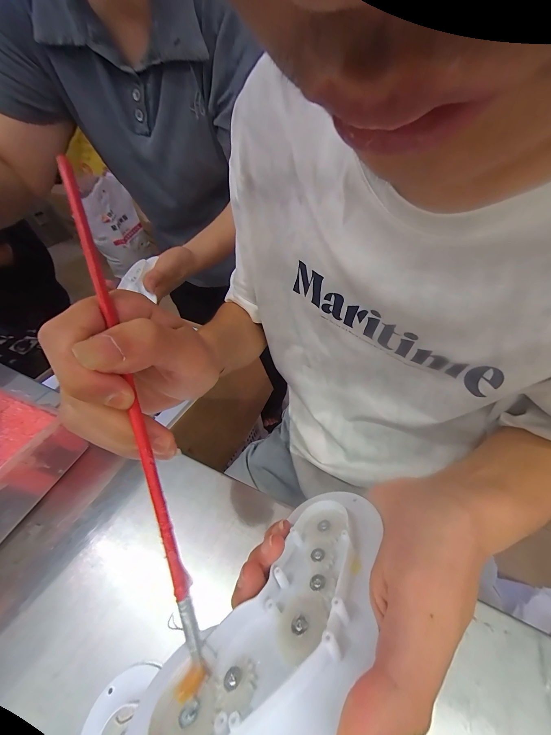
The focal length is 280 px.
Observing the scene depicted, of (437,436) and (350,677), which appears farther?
(437,436)

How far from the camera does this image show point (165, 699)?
112 mm

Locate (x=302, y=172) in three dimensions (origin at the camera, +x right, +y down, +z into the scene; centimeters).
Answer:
(2.1, -15.0, 21.3)

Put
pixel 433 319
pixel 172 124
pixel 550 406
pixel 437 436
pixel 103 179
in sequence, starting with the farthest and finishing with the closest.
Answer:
pixel 103 179
pixel 172 124
pixel 437 436
pixel 550 406
pixel 433 319

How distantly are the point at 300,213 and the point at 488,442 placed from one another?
0.26 meters

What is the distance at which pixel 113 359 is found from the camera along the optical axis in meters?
0.12

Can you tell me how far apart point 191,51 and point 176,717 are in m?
0.59

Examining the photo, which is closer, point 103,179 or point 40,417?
point 40,417

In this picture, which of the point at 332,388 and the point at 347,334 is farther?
the point at 332,388

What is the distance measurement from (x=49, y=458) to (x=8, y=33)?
0.54m

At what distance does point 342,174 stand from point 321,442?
31.0 centimetres

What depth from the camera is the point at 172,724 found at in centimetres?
10.6

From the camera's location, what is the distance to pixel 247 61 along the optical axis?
358 mm

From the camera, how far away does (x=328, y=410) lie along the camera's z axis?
14.56 inches

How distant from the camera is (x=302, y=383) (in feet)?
1.24

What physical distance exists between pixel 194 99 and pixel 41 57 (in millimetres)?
210

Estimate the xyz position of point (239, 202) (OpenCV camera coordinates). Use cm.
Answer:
(-3.4, -15.6, 26.1)

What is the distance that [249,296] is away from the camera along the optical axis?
0.34m

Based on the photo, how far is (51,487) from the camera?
0.29m

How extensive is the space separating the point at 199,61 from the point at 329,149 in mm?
314

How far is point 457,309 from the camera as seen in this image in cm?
19.0

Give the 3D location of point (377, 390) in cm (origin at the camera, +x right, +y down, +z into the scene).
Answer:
(11.8, 2.6, 32.1)

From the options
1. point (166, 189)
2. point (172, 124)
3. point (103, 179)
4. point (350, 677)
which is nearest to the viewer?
point (350, 677)
